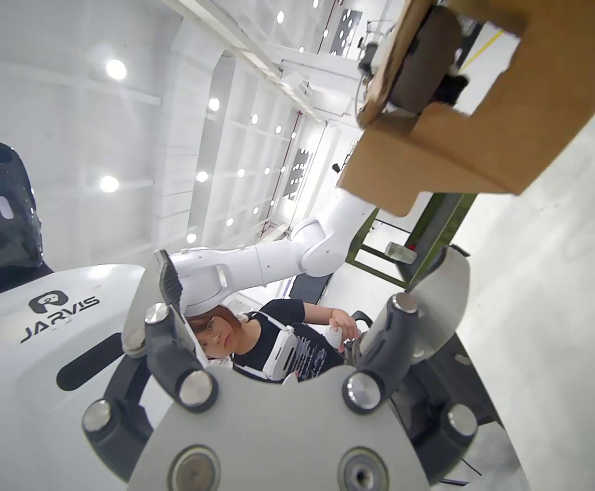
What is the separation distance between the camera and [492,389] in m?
0.264

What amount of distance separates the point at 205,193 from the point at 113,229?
1821 millimetres

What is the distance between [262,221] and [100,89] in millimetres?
4908

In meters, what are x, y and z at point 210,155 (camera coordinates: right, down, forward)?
(-1.608, -1.700, 4.637)

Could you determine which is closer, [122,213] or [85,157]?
[85,157]

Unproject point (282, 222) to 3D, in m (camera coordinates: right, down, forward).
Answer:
(-0.163, -0.459, 7.374)

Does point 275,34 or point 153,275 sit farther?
point 275,34

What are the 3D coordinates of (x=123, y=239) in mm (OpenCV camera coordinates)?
(-2970, 50, 4006)

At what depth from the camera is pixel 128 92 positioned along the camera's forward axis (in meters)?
3.190

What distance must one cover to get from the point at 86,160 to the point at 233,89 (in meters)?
2.906

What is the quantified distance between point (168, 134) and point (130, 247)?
2202 millimetres

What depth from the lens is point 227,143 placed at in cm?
483.8

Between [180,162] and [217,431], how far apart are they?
15.382ft

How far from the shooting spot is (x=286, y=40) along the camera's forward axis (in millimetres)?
4783

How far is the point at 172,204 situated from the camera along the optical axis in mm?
4280

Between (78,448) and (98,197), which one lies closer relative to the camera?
(78,448)

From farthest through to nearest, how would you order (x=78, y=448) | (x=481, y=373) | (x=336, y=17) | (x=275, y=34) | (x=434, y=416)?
(x=336, y=17)
(x=275, y=34)
(x=481, y=373)
(x=78, y=448)
(x=434, y=416)

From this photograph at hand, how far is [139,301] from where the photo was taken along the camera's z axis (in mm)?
89

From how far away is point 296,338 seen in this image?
2.407 ft

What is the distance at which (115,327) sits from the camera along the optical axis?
0.238m

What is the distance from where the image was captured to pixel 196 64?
359.9 centimetres

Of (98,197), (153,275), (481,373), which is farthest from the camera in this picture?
(98,197)

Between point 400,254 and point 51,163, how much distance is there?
4202mm
